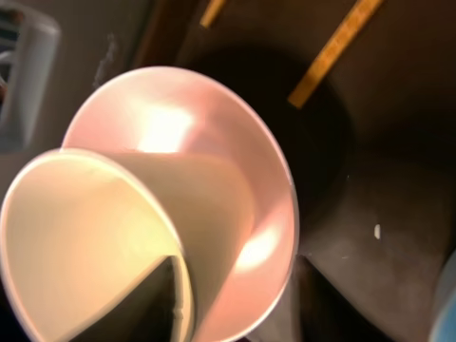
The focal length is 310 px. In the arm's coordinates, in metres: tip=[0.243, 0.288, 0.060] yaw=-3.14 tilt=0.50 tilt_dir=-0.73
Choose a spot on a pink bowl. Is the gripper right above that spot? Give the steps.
Pink bowl: at (162, 110)
Where the gripper would land: (232, 282)
Offset right in the image: about -0.055 m
Offset up in the image: about 0.057 m
Image right, in the arm's axes = (cos(yaw), sin(yaw)) = (cos(-3.14), sin(-3.14)) = (-1.000, -0.002)
Image up, in the arm's axes = (-sin(yaw), cos(yaw)) = (0.002, -1.000)
Move = offset right * image right + offset up * image up = -0.055 * (-1.000, -0.002) + 0.057 * (0.002, -1.000) = (0.055, -0.057) m
Target = tip + move = (0.243, 0.288) + (0.055, -0.057) = (0.298, 0.231) m
Length of the move = sqrt(0.055^2 + (-0.057)^2) = 0.079 m
Lined up (within 0.02 m)? 0.079 >= 0.02, so no
